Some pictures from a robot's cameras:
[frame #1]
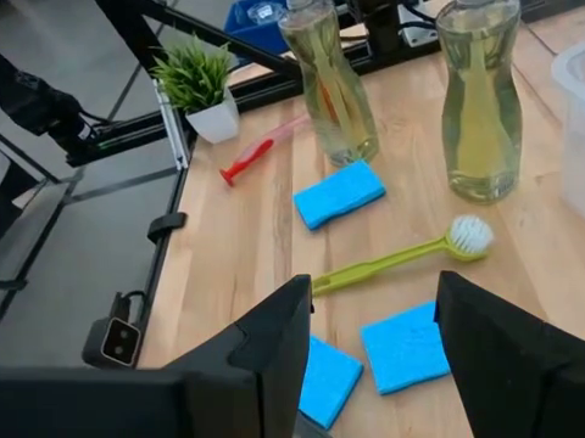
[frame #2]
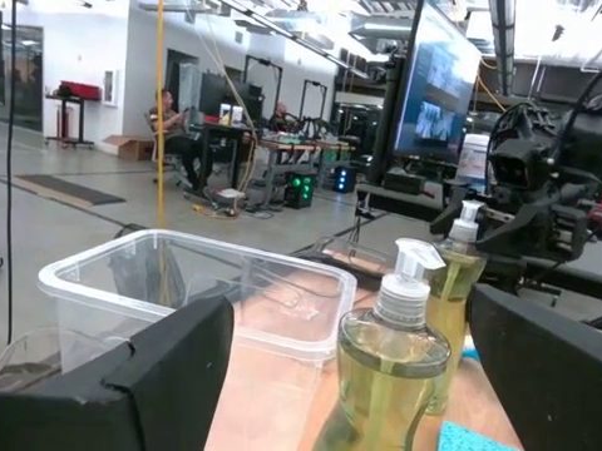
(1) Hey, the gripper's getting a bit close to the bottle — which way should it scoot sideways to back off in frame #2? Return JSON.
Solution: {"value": "left"}
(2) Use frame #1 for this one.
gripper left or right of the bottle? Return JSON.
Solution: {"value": "left"}
